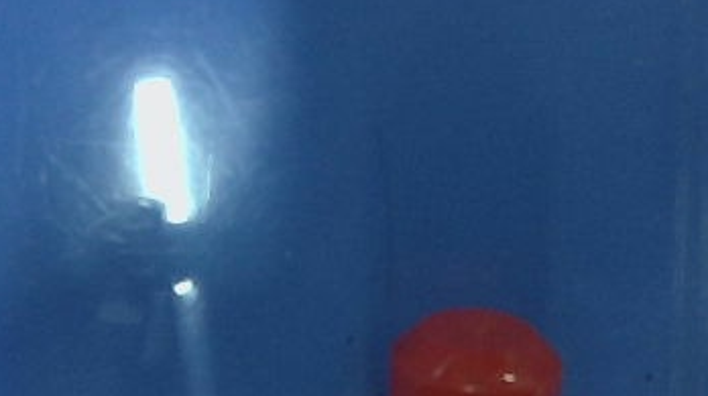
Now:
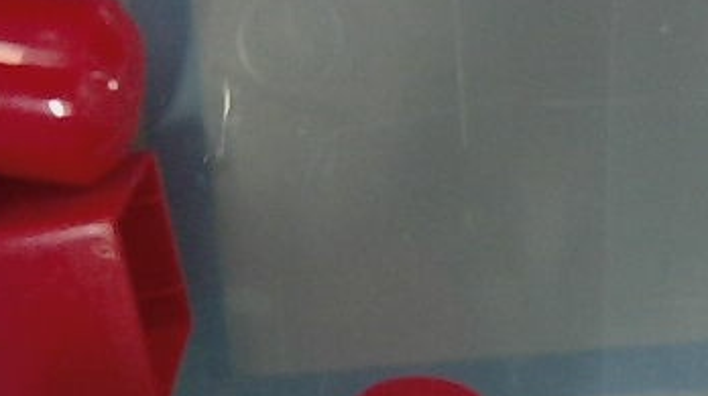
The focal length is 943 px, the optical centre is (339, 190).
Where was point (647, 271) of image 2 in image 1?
out of view
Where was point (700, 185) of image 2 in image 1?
out of view
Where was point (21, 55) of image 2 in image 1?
out of view
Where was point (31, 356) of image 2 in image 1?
out of view
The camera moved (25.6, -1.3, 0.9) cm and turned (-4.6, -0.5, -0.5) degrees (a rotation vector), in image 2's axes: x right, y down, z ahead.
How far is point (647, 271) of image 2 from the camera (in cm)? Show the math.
In image 1: out of view, so can't triangulate
Depth by eye ≈ 16.5 cm
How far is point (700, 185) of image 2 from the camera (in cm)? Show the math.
In image 1: out of view, so can't triangulate
Depth by eye ≈ 16.1 cm
